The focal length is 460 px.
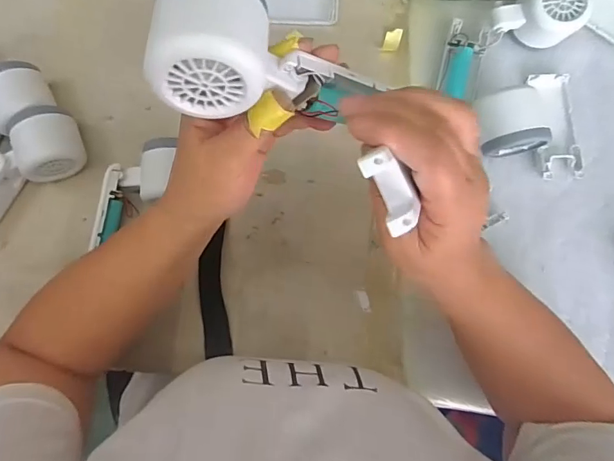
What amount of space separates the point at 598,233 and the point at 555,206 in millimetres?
43

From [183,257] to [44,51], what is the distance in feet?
1.04

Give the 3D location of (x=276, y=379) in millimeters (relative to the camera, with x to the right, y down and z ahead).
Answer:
(-21, 93, 303)

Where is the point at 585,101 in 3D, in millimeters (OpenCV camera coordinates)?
(275, -129, 465)

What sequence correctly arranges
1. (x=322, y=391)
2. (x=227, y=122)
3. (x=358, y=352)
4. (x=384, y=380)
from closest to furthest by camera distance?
(x=227, y=122) → (x=322, y=391) → (x=384, y=380) → (x=358, y=352)

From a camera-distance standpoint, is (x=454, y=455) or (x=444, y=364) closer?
(x=454, y=455)

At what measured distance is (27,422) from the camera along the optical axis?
0.881 ft

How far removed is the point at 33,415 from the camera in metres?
0.27

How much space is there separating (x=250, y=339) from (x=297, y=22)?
12.65 inches

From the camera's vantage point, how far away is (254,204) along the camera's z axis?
0.45m

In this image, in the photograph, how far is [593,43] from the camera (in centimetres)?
46.5

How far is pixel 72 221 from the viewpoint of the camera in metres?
0.45

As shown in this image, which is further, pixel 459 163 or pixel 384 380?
pixel 384 380

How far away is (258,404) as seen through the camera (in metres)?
0.28

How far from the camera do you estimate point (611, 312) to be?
44.1 cm

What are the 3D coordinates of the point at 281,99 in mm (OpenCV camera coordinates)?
(-14, -69, 237)

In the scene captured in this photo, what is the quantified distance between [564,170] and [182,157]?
0.37 meters

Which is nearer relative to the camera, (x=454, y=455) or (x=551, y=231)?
(x=454, y=455)

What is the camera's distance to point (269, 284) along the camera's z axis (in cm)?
43.9

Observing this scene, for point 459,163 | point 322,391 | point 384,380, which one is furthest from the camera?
point 384,380

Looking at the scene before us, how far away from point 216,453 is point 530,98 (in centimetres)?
38.4

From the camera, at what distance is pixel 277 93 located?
237 mm

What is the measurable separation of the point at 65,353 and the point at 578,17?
0.51m
